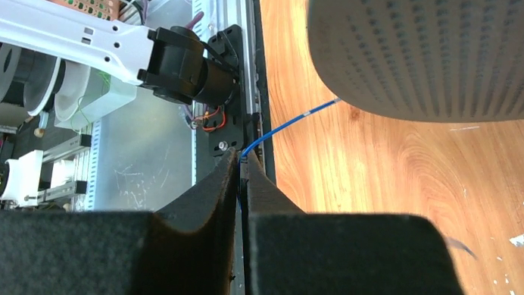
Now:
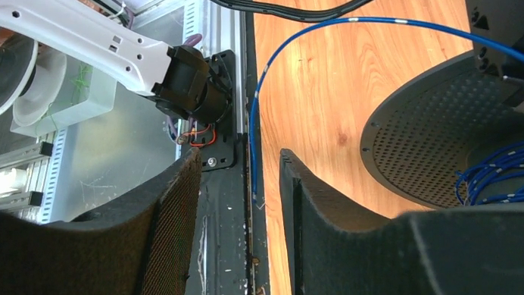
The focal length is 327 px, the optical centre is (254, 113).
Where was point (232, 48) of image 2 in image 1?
[238, 22]
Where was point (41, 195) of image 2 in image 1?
[85, 183]
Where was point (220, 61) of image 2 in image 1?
[225, 38]
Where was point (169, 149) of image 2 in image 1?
[186, 134]
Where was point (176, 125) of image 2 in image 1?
[191, 109]
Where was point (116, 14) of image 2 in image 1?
[130, 1]
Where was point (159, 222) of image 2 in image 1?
on the gripper
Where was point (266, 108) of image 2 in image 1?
[274, 84]
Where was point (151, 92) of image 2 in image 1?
[139, 80]
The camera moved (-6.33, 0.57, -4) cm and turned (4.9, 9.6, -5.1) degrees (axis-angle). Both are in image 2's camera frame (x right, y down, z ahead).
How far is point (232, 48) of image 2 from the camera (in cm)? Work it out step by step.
In image 1: (238, 22)
Lens distortion: small
Without the rotation = (238, 22) rotated by (-4.9, -9.6, 5.1) degrees = (190, 47)
Shift in x = 190 - 232 = -42 px
Pixels from centre = 190 - 254 = -64 px
Depth = (focal length × move right - pixels from centre × move ahead) / shift = (327 × (-6.33) - (-64) × (-4)) / (-42) = (-2069.91 - 256) / (-42) = -2325.91 / (-42) = 55.4 cm
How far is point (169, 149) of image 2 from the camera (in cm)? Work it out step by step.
In image 1: (186, 134)
Lens distortion: small
Without the rotation = (186, 134) rotated by (-4.9, -9.6, 5.1) degrees = (122, 155)
Shift in x = 122 - 169 = -47 px
Pixels from centre = 122 - 254 = -132 px
Depth = (focal length × move right - pixels from centre × move ahead) / shift = (327 × (-6.33) - (-132) × (-4)) / (-47) = (-2069.91 - 528) / (-47) = -2597.91 / (-47) = 55.3 cm
